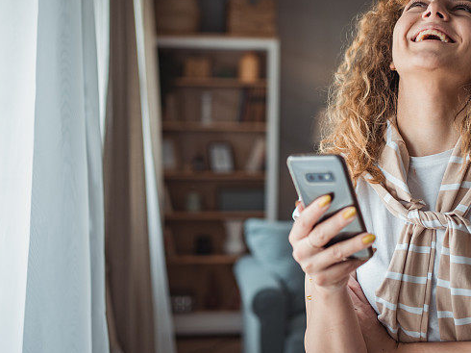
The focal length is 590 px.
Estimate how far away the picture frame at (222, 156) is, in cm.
458.6
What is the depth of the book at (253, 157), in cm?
458.6
